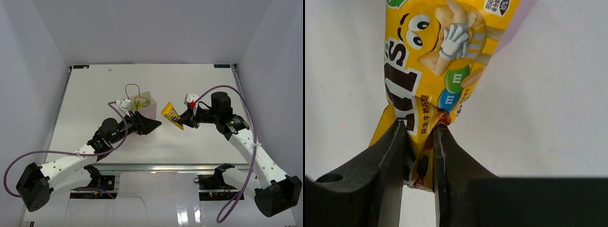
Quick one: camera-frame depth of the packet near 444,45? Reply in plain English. In this image, the depth of the packet near 444,45 is roughly 119 millimetres.
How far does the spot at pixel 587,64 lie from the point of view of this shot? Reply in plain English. The spot at pixel 587,64 sits 418 millimetres from the camera.
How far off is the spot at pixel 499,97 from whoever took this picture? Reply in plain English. Looking through the camera, the spot at pixel 499,97 is about 388 millimetres away.
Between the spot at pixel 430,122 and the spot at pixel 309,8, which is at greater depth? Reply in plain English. When the spot at pixel 430,122 and the spot at pixel 309,8 are compared by camera distance, the farther is the spot at pixel 309,8.
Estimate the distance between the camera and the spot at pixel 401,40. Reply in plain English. Along the camera's viewing axis, the spot at pixel 401,40 is 122 millimetres out.
